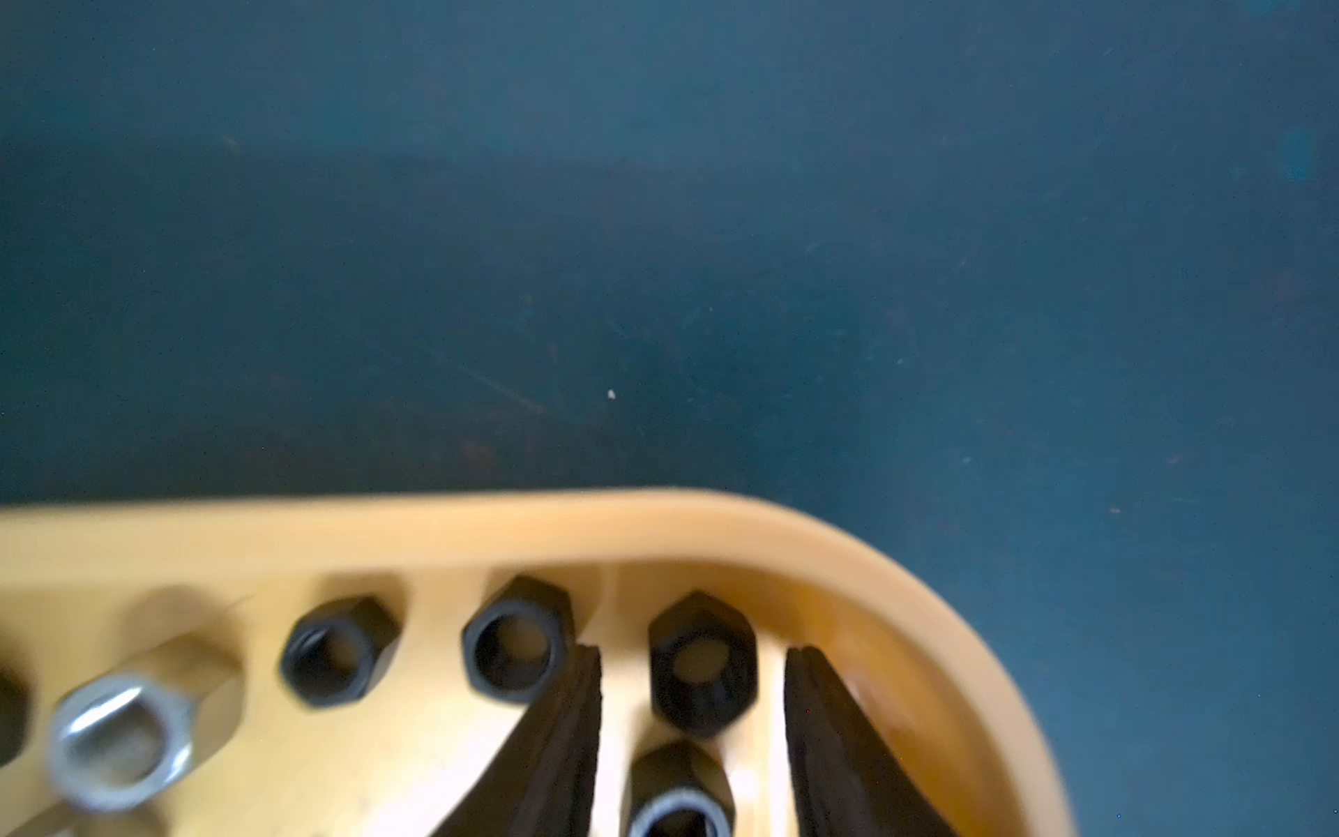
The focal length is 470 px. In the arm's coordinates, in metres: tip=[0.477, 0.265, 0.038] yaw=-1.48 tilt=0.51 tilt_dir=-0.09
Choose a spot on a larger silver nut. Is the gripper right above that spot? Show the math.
Larger silver nut: at (141, 725)
Where the gripper would land: (678, 670)
Gap right in the image ≈ -0.103 m
Gap up in the image ≈ -0.006 m
Image right, in the arm's axes = (cos(yaw), sin(yaw)) = (cos(-1.48), sin(-1.48)) = (0.091, -0.996)
Image up, in the arm's axes = (-sin(yaw), cos(yaw)) = (0.996, 0.091)
Move = gap right × image right + gap up × image up = -0.103 × (0.091, -0.996) + (-0.006) × (0.996, 0.091) = (-0.015, 0.102) m
Goal = tip + move = (0.477, 0.265) + (-0.015, 0.102) = (0.462, 0.367) m
Length of the move = √((-0.015)² + 0.102²) = 0.103 m
Lined up (within 0.02 m)? 0.103 ≥ 0.02, so no
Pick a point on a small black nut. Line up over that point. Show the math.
Small black nut: at (518, 637)
Where the gripper would land: (678, 670)
Gap right in the image ≈ -0.034 m
Gap up in the image ≈ 0.005 m
Image right, in the arm's axes = (cos(yaw), sin(yaw)) = (cos(-1.48), sin(-1.48)) = (0.091, -0.996)
Image up, in the arm's axes = (-sin(yaw), cos(yaw)) = (0.996, 0.091)
Move = gap right × image right + gap up × image up = -0.034 × (0.091, -0.996) + 0.005 × (0.996, 0.091) = (0.002, 0.034) m
Goal = tip + move = (0.477, 0.265) + (0.002, 0.034) = (0.479, 0.299) m
Length of the move = √(0.002² + 0.034²) = 0.034 m
Lined up before the move (within 0.02 m)? 0.034 ≥ 0.02, so no
